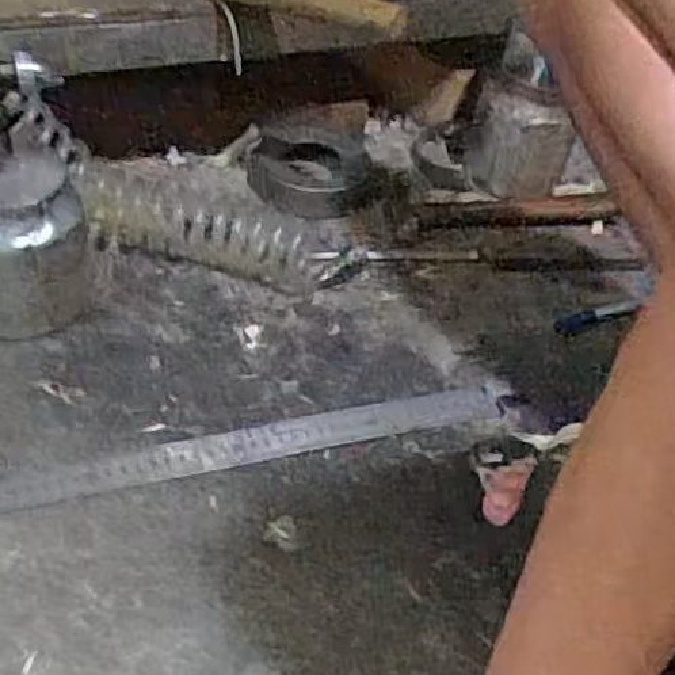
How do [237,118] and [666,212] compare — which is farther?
[237,118]

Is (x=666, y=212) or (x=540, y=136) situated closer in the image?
(x=666, y=212)

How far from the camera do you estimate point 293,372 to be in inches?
25.87

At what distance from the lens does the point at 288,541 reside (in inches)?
21.74

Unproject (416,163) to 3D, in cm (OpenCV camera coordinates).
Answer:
(8.0, -17.7, 87.2)

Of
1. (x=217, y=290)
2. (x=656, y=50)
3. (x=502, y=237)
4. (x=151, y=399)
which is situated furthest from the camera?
(x=502, y=237)

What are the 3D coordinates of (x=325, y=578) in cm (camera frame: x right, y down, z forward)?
(-0.7, 14.9, 53.9)

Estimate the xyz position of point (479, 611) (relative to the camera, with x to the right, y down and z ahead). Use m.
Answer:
(0.086, 0.168, 0.533)

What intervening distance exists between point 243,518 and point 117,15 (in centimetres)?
39.1

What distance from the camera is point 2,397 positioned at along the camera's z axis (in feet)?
1.968

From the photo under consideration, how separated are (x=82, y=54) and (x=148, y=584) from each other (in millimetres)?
411

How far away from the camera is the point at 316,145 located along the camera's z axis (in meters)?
0.851

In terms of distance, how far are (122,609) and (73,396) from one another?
168mm

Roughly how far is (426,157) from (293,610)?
517mm

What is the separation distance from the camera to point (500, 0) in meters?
0.792

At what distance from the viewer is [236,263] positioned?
0.737m

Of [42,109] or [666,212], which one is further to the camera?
[42,109]

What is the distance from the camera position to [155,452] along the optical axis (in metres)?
0.584

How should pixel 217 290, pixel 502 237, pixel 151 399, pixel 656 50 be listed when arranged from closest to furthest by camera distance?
pixel 656 50, pixel 151 399, pixel 217 290, pixel 502 237

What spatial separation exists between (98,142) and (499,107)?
15.22 inches

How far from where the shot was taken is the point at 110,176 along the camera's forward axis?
0.715 m

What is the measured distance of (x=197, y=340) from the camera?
26.46 inches

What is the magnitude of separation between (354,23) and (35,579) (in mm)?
456
